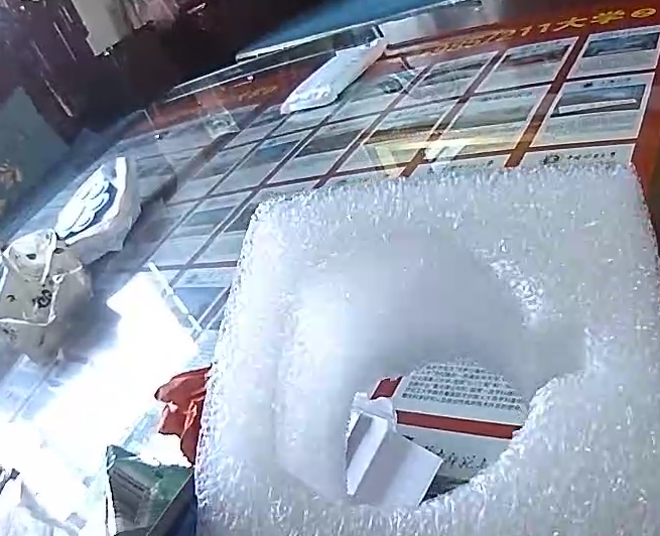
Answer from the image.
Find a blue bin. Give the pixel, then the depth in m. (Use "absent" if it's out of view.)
absent

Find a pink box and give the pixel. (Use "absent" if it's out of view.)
absent

Need the farther of the surface at (156, 106) and the surface at (596, 144) from the camera.
surface at (156, 106)

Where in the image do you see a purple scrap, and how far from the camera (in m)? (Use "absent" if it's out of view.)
absent

Locate the white foam block with one point. (Use "absent" if it's out of view.)
(449, 384)

Give the pixel coordinates of the orange-red scrap. (Use "absent" if it's out of view.)
(184, 402)

